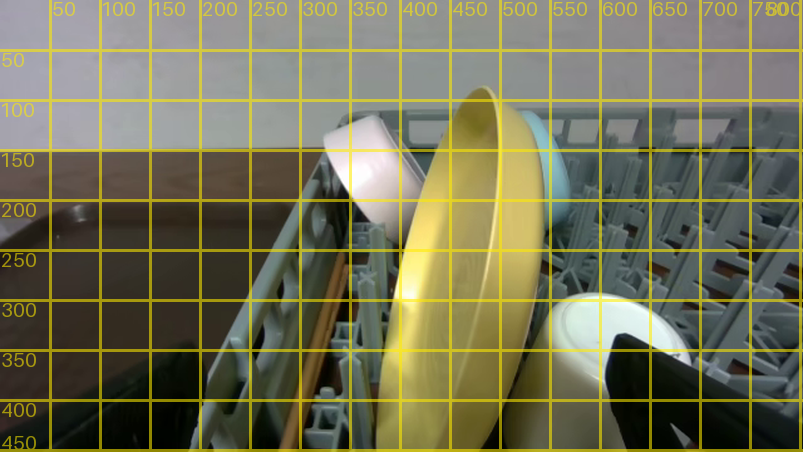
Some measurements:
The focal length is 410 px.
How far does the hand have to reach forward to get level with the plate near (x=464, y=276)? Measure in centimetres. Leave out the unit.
12.2
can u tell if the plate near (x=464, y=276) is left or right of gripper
right
